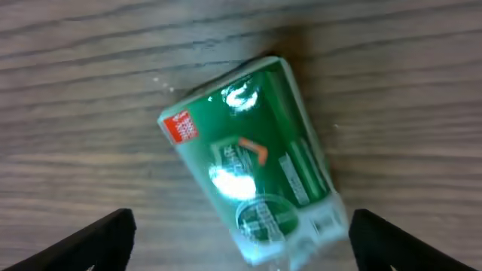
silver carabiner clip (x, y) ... No silver carabiner clip in this image.
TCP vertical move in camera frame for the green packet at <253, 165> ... Up.
